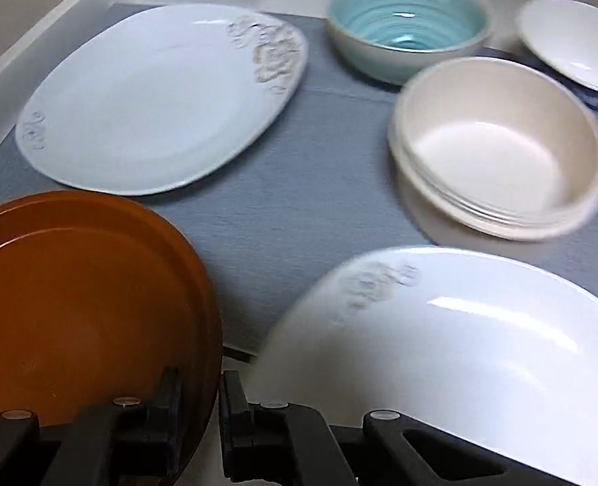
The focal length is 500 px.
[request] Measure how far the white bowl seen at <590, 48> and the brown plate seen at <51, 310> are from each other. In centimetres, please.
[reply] About 38.2 cm.
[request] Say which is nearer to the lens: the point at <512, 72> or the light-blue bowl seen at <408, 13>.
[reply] The point at <512, 72>.
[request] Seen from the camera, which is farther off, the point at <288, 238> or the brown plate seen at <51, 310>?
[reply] The point at <288, 238>.
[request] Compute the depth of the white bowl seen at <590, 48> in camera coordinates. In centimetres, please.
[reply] About 31.0 cm.
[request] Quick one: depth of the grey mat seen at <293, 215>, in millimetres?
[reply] About 294 mm.
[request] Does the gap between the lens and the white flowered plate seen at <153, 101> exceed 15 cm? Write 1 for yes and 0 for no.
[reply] 1
